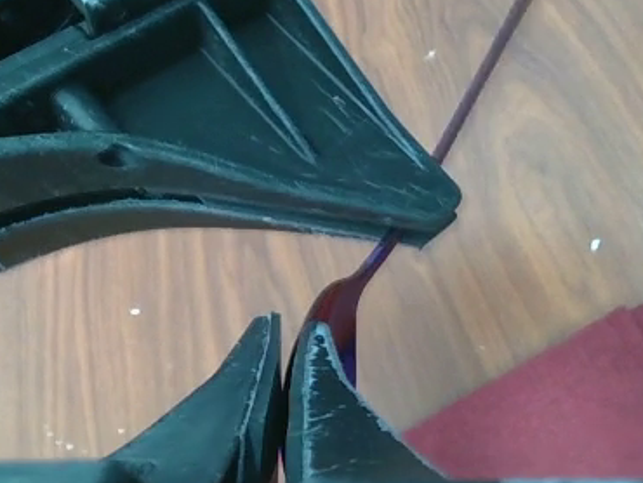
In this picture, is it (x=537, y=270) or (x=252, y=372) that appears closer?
(x=252, y=372)

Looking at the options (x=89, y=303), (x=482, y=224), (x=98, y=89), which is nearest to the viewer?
(x=98, y=89)

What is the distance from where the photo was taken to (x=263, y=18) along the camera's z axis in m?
0.18

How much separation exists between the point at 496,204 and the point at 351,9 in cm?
19.4

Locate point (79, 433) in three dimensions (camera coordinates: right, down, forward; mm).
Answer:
(-180, 142, 506)

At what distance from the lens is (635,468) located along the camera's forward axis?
28.0 centimetres

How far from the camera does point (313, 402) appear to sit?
0.322 feet

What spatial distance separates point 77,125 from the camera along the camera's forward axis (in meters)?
0.15

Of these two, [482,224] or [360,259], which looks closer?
[482,224]

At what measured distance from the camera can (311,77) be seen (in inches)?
6.87

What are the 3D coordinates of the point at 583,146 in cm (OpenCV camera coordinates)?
(13.9, -5.0, 35.7)

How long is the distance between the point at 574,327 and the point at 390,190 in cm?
21.0

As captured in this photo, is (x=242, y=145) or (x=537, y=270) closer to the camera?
(x=242, y=145)

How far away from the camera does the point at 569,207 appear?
352 millimetres

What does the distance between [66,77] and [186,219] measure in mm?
47

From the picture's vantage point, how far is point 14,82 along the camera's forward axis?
147 millimetres

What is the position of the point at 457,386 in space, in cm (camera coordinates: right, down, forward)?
(7.2, 7.6, 35.8)

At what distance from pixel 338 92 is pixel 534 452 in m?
0.21

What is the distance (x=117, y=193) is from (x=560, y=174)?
0.861 feet

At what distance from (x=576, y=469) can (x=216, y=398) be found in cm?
24.2

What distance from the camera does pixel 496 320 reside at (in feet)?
1.17

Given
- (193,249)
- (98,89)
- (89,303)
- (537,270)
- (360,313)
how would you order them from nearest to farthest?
(98,89), (537,270), (360,313), (193,249), (89,303)

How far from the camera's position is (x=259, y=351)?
12.1 cm
